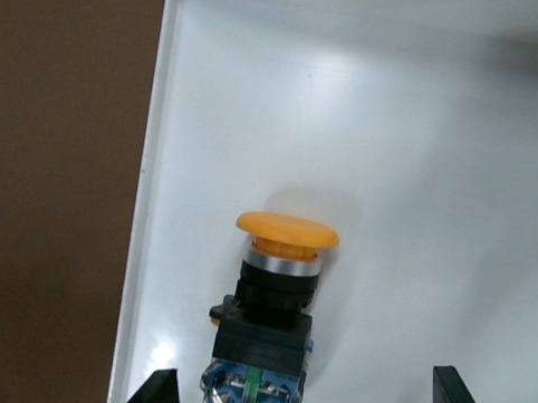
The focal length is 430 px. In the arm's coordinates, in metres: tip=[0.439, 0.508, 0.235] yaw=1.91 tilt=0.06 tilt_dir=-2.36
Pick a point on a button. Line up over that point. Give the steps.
Button: pixel (267, 316)
Going straight down, the gripper lands at: (306, 368)
Gap right in the image ≈ -0.016 m
Gap up in the image ≈ 0.020 m
Image right, in the arm's axes = (cos(yaw), sin(yaw)) = (cos(1.91), sin(1.91)) = (-0.333, 0.943)
Image up, in the arm's axes = (-sin(yaw), cos(yaw)) = (-0.943, -0.333)
Move = gap right × image right + gap up × image up = -0.016 × (-0.333, 0.943) + 0.020 × (-0.943, -0.333) = (-0.014, -0.022) m
New position = tip + move = (0.439, 0.508) + (-0.014, -0.022) = (0.425, 0.486) m
Length of the move = √((-0.014)² + (-0.022)²) = 0.026 m
Lined up before moving (within 0.02 m)? 0.026 ≥ 0.02, so no
